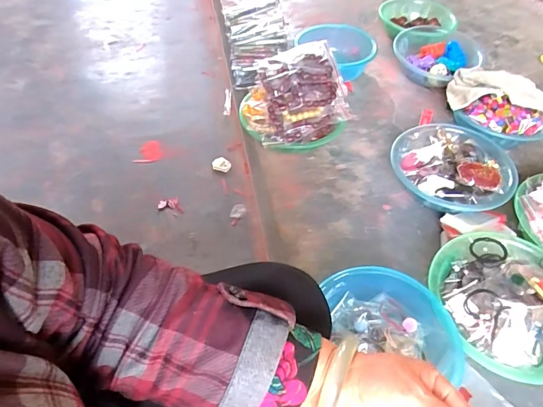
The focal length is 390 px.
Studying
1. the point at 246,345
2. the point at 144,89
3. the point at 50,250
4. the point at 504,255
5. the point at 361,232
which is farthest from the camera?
the point at 144,89

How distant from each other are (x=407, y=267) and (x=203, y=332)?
1.641 feet

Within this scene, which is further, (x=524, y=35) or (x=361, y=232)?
(x=524, y=35)

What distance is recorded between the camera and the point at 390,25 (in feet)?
3.877

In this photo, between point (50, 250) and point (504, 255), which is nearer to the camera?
point (50, 250)

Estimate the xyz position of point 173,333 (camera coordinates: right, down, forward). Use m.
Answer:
(-0.074, 0.099, 0.303)

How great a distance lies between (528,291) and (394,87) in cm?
61.9

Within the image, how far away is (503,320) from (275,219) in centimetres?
42.0

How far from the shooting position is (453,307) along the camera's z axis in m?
0.610

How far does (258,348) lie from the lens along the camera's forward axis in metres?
0.303

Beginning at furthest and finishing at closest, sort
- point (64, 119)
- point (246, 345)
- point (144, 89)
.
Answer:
point (144, 89) → point (64, 119) → point (246, 345)

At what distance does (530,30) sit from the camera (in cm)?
128.7

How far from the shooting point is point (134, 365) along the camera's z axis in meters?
0.299

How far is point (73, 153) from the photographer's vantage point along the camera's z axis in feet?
3.675

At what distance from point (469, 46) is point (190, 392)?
104.5cm

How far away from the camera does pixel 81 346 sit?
0.963 ft

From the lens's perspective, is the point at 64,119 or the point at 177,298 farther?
the point at 64,119

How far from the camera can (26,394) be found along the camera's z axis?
8.54 inches

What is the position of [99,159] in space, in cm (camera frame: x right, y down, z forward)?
(-46.6, -11.9, 107.6)

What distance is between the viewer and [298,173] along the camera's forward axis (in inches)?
33.69

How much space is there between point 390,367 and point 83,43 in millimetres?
1764

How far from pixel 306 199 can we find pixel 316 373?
527 mm

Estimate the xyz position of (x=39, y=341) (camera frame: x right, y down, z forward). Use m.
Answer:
(-0.145, 0.086, 0.251)
